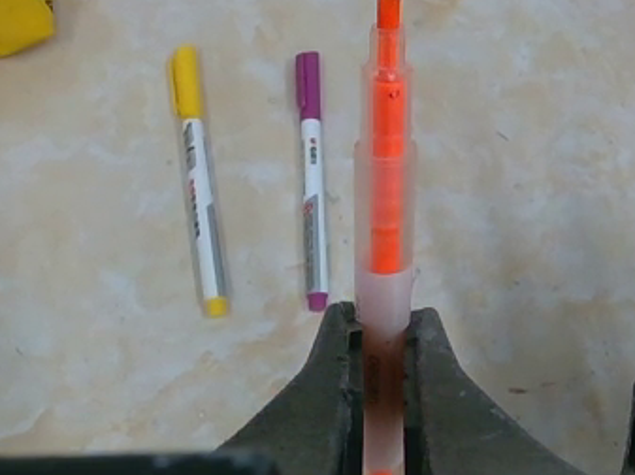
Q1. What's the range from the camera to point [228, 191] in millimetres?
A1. Roughly 373 millimeters.

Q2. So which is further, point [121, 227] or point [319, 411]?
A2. Point [121, 227].

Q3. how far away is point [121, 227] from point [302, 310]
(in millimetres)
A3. Roughly 95 millimeters.

